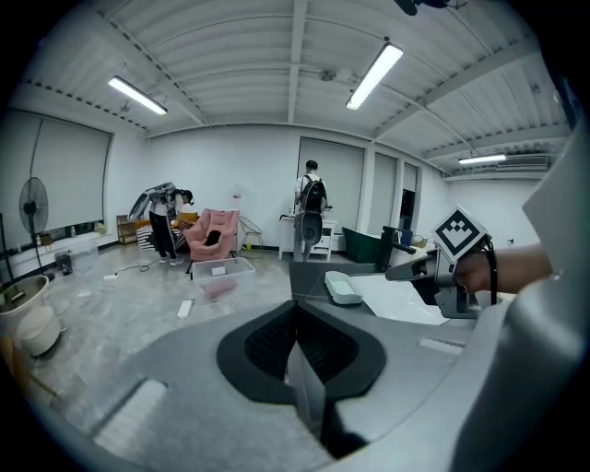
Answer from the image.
Give me the range from the camera to the spot at pixel [173, 153].
Answer:
Roughly 2.4 m.
The spot at pixel [222, 289] or the spot at pixel [291, 213]: which one is farther away from the camera?
Answer:
Looks like the spot at pixel [291, 213].
Find out if the spot at pixel [290, 252] is farther than 6 m from the camera
Answer:
no
which is deeper the spot at pixel [385, 170] or the spot at pixel [354, 133]
Answer:
The spot at pixel [385, 170].
depth from camera for the spot at pixel [165, 219]
Answer:
Maybe 1.6 m.
Determine the distance from the spot at pixel [222, 289] to the spot at pixel [291, 213].
Answer:
Best guess: 2.0 m.
what is distance between the spot at pixel [290, 252] and the spot at pixel [173, 153]
Answer:
Roughly 3.7 m.
